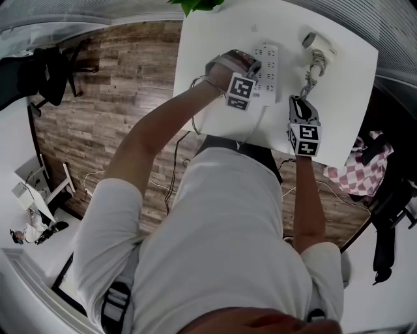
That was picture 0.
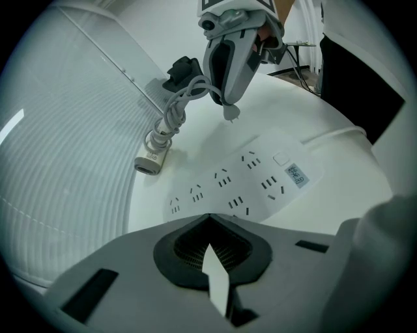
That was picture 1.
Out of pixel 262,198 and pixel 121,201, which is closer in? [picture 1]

Pixel 262,198.

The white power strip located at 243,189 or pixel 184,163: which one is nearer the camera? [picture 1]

The white power strip located at 243,189.

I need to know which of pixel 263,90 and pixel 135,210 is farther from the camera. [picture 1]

Pixel 135,210.

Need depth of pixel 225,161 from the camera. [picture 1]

13.3 centimeters.

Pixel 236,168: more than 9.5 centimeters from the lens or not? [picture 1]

Yes.

